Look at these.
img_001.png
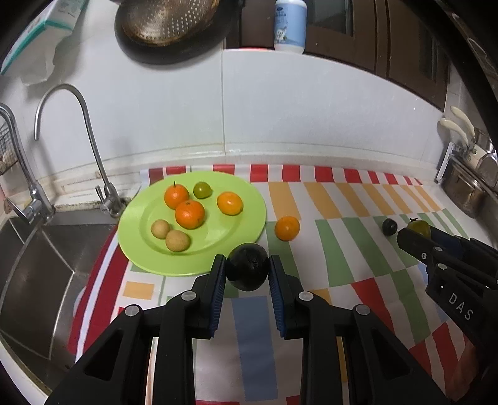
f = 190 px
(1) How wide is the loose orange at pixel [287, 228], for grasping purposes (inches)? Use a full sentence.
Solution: Width-wise, the loose orange at pixel [287, 228] comes in at 1.3 in.
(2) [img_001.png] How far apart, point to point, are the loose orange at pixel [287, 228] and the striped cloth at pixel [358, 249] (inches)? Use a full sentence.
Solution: The loose orange at pixel [287, 228] and the striped cloth at pixel [358, 249] are 4.3 in apart.
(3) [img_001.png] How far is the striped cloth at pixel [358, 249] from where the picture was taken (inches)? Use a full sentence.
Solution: The camera is separated from the striped cloth at pixel [358, 249] by 9.0 in.
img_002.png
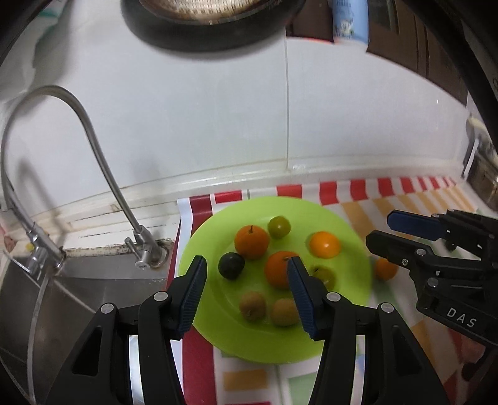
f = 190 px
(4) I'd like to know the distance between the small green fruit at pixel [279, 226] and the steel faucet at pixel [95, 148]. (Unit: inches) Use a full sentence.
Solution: The distance from the small green fruit at pixel [279, 226] to the steel faucet at pixel [95, 148] is 8.8 in.
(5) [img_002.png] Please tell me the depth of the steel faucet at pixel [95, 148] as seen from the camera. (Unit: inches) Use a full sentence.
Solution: From the lens, the steel faucet at pixel [95, 148] is about 5.3 in away.
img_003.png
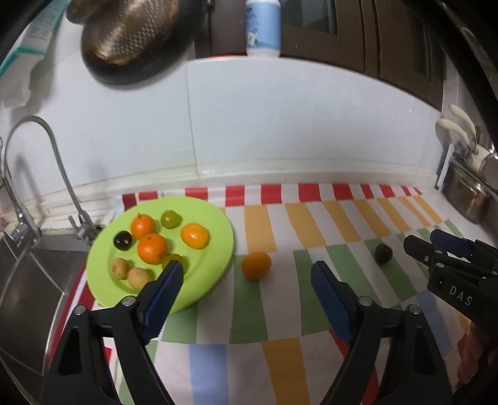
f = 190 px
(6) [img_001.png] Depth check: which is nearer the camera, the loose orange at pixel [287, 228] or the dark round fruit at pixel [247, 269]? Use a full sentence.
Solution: Of the two, the loose orange at pixel [287, 228] and the dark round fruit at pixel [247, 269], the one nearest the camera is the dark round fruit.
